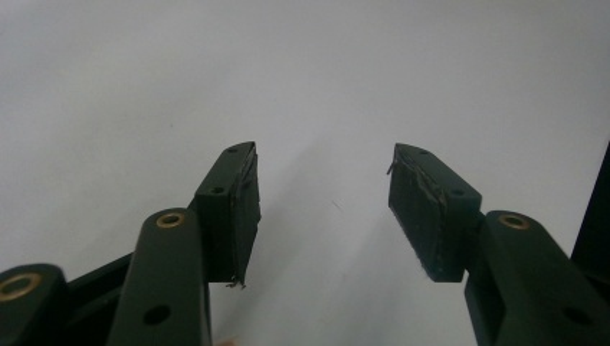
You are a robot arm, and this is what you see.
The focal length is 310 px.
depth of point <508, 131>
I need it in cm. 18.0 cm.
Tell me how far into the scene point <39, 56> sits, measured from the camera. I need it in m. 0.152 m.
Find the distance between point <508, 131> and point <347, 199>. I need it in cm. 10.9 cm.
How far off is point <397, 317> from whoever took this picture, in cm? 13.0 cm.
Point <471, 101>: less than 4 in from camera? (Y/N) N.
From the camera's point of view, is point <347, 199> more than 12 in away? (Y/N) N.
